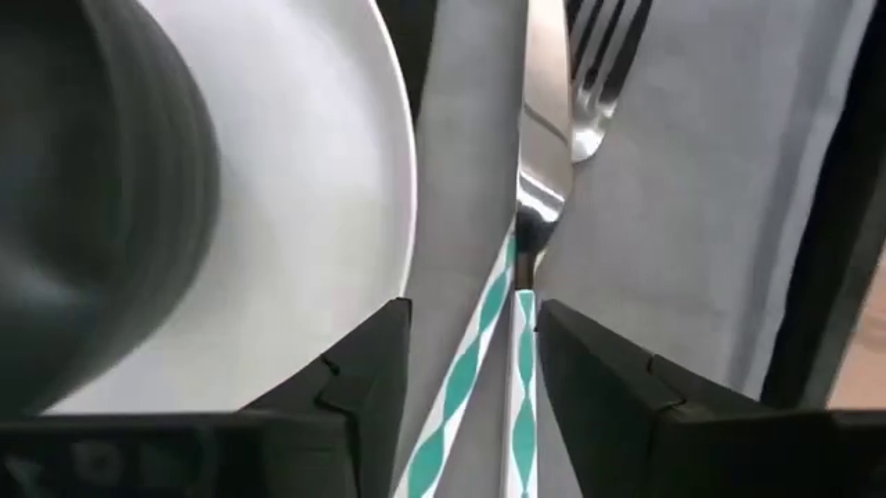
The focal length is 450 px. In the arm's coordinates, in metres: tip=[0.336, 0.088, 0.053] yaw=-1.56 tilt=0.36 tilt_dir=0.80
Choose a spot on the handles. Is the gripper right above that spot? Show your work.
Handles: at (487, 332)
Where the gripper would land: (507, 285)
Error right in the image ≈ -0.006 m
Error up in the image ≈ -0.017 m
Image right, in the arm's axes = (cos(yaw), sin(yaw)) = (cos(-1.56), sin(-1.56)) = (0.011, -1.000)
Image up, in the arm's axes = (-sin(yaw), cos(yaw)) = (1.000, 0.011)
Move = error right * image right + error up * image up = -0.006 * (0.011, -1.000) + (-0.017) * (1.000, 0.011) = (-0.017, 0.006) m
New position = tip + move = (0.336, 0.088) + (-0.017, 0.006) = (0.319, 0.094) m
Distance to move = sqrt((-0.017)^2 + 0.006^2) = 0.018 m
Lined up (within 0.02 m)? 0.018 < 0.02, so yes
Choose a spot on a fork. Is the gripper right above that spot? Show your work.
Fork: at (604, 56)
Where the gripper would land: (507, 285)
Error right in the image ≈ 0.029 m
Error up in the image ≈ 0.075 m
Image right, in the arm's axes = (cos(yaw), sin(yaw)) = (cos(-1.56), sin(-1.56)) = (0.011, -1.000)
Image up, in the arm's axes = (-sin(yaw), cos(yaw)) = (1.000, 0.011)
Move = error right * image right + error up * image up = 0.029 * (0.011, -1.000) + 0.075 * (1.000, 0.011) = (0.075, -0.028) m
New position = tip + move = (0.336, 0.088) + (0.075, -0.028) = (0.411, 0.060) m
Distance to move = sqrt(0.075^2 + (-0.028)^2) = 0.080 m
Lined up (within 0.02 m)? 0.080 >= 0.02, so no
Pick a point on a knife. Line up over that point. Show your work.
Knife: at (543, 83)
Where the gripper would land: (507, 285)
Error right in the image ≈ 0.011 m
Error up in the image ≈ 0.067 m
Image right, in the arm's axes = (cos(yaw), sin(yaw)) = (cos(-1.56), sin(-1.56)) = (0.011, -1.000)
Image up, in the arm's axes = (-sin(yaw), cos(yaw)) = (1.000, 0.011)
Move = error right * image right + error up * image up = 0.011 * (0.011, -1.000) + 0.067 * (1.000, 0.011) = (0.067, -0.010) m
New position = tip + move = (0.336, 0.088) + (0.067, -0.010) = (0.403, 0.078) m
Distance to move = sqrt(0.067^2 + (-0.010)^2) = 0.068 m
Lined up already (within 0.02 m)? 0.068 >= 0.02, so no
